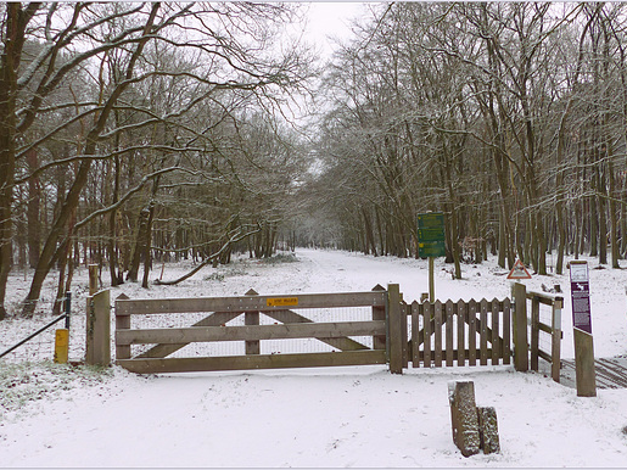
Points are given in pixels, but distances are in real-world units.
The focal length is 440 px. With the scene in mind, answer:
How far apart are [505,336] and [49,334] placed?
32.0 ft

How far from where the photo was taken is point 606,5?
1637 centimetres

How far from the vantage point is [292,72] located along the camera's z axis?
10916 millimetres

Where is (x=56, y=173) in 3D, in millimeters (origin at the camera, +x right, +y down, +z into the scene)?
(-12207, -2934, 21944)

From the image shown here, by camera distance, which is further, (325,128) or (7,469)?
(325,128)

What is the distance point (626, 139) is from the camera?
602 inches

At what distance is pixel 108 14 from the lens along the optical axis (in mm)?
12216

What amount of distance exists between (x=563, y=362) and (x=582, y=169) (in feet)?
71.1

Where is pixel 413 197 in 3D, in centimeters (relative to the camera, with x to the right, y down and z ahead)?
(718, -266, 3145)

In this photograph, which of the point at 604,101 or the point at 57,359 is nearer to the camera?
the point at 57,359

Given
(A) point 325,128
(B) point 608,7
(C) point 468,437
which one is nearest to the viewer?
(C) point 468,437

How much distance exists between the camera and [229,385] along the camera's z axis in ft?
18.5

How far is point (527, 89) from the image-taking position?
18.8 meters

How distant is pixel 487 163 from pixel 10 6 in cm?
2681

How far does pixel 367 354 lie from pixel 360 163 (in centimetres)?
2712

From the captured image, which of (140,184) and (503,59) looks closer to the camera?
(140,184)

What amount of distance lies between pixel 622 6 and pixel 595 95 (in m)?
7.39

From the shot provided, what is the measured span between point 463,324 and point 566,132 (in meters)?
18.6

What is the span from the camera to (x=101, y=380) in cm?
561

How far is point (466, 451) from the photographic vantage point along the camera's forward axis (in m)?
3.57

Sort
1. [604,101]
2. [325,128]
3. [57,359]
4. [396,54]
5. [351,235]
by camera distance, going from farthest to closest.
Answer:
1. [351,235]
2. [325,128]
3. [396,54]
4. [604,101]
5. [57,359]

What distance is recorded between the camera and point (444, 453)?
3.66 metres

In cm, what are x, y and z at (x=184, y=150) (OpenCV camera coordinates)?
(-328, -216, 1155)
